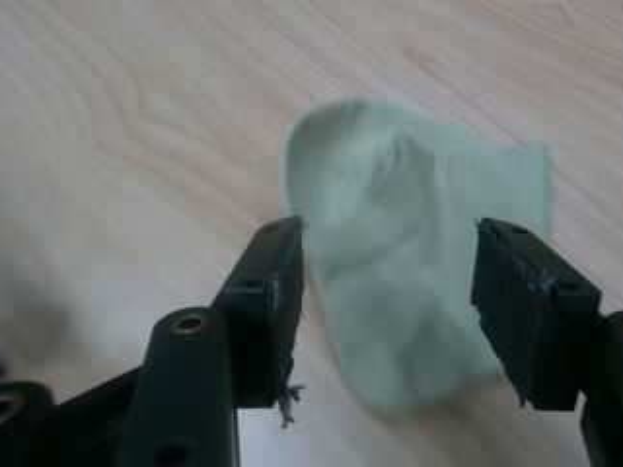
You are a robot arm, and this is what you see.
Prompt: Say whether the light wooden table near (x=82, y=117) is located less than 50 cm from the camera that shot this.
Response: Yes

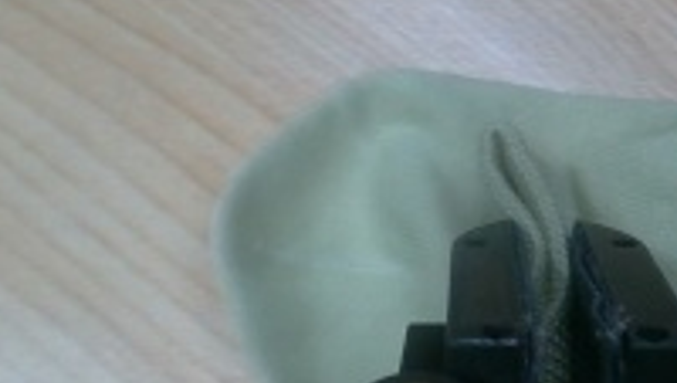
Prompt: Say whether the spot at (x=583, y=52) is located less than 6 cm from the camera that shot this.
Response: No

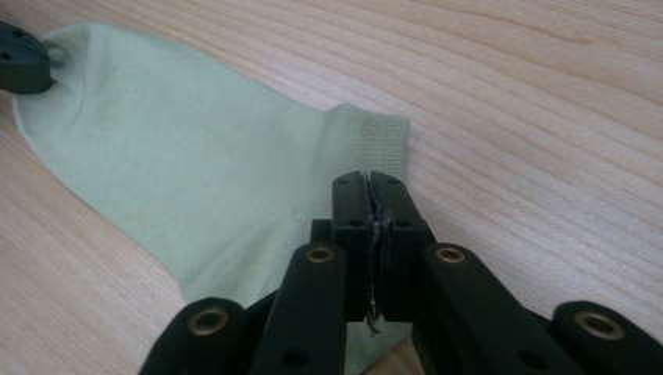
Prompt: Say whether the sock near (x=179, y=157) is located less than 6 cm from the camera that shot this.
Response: No

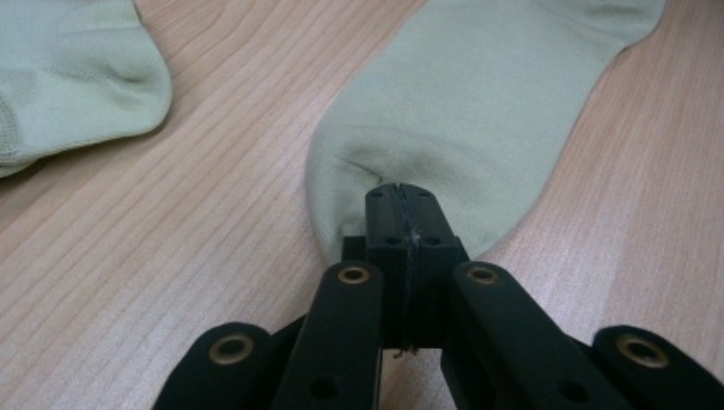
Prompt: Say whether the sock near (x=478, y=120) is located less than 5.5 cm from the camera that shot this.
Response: No

